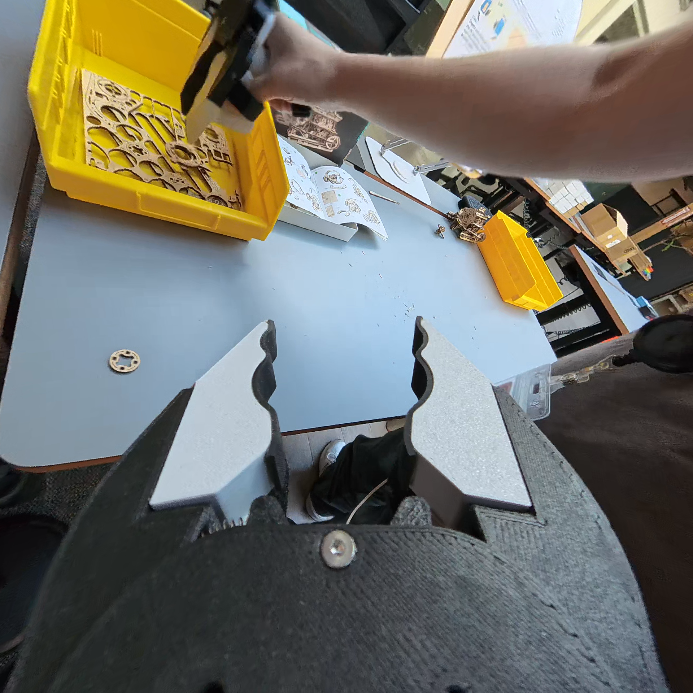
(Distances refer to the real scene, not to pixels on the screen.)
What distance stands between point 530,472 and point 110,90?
0.568 meters

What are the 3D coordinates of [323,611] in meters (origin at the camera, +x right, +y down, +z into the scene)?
(-0.003, 0.039, 0.043)

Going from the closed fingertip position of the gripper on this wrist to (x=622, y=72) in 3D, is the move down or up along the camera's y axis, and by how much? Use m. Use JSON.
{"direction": "up", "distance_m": 0.186}

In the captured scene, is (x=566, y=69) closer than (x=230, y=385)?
No

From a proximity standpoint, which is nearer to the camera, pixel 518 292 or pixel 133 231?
pixel 133 231

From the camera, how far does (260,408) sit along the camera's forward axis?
8.3 centimetres

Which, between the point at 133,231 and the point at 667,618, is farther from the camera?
the point at 133,231

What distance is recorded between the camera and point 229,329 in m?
0.335

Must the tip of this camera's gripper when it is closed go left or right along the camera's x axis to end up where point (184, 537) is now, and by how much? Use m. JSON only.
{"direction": "left", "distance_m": 0.030}

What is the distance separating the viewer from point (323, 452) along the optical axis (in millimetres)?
1136

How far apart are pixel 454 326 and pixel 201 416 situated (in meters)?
0.637

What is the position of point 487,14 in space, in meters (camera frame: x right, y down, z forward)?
(0.264, -0.625, 0.547)

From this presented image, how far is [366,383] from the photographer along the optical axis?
42.5cm

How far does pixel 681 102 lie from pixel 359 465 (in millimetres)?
802

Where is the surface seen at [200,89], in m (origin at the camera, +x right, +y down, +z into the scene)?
(-0.151, -0.265, 0.300)

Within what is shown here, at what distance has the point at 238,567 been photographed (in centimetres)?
4.8

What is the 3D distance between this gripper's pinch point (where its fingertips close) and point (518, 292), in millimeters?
877

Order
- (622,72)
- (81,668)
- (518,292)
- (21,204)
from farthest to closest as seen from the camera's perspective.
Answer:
1. (518,292)
2. (21,204)
3. (622,72)
4. (81,668)

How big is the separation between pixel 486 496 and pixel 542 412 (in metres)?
0.296

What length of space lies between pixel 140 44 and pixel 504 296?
941 millimetres

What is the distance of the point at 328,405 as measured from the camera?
0.370m

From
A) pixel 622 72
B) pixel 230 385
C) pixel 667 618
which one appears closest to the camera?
pixel 230 385

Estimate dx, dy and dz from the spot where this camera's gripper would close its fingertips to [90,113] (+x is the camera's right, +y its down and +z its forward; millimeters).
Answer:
(-292, -252, 179)

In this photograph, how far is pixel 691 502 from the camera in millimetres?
183

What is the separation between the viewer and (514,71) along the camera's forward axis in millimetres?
237

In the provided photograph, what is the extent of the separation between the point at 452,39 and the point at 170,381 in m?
0.776

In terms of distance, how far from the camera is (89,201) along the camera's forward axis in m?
0.285
